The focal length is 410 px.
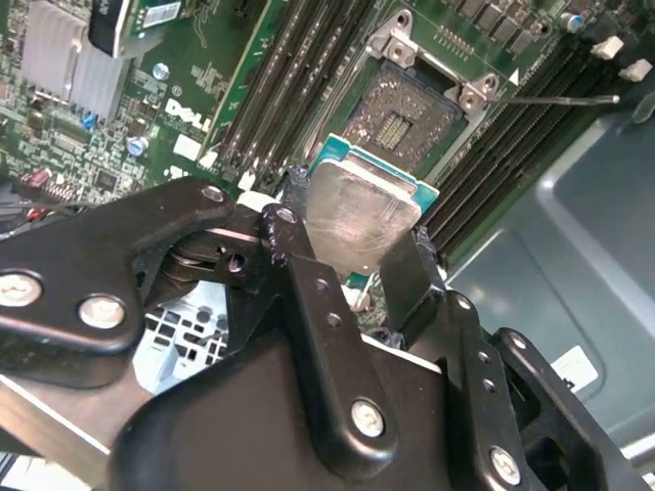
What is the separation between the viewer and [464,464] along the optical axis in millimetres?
66

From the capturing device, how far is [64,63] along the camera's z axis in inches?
7.78

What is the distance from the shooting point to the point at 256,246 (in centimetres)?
10.7

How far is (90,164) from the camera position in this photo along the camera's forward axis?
23.9cm

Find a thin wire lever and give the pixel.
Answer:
[558, 100]

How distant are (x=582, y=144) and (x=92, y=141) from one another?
277 millimetres

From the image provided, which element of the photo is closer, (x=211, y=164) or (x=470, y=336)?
(x=470, y=336)

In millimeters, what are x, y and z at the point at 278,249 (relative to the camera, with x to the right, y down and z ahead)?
(-11, 1, 98)

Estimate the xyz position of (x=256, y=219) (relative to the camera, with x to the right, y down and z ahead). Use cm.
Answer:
(-1.9, -0.7, 11.4)

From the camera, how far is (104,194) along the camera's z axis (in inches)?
9.85

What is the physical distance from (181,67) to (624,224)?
22.7 centimetres

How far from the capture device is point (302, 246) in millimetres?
103

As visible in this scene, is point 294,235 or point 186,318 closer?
point 294,235

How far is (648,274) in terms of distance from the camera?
0.539 ft

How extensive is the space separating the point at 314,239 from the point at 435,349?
0.214 feet

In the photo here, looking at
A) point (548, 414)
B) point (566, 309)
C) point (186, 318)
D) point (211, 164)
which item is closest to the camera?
point (548, 414)

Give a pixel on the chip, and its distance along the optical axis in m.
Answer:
(358,215), 0.146 m

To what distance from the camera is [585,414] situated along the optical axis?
9.5 centimetres

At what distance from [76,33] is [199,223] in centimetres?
16.3

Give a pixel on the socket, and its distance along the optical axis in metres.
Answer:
(408, 112), 0.215 metres
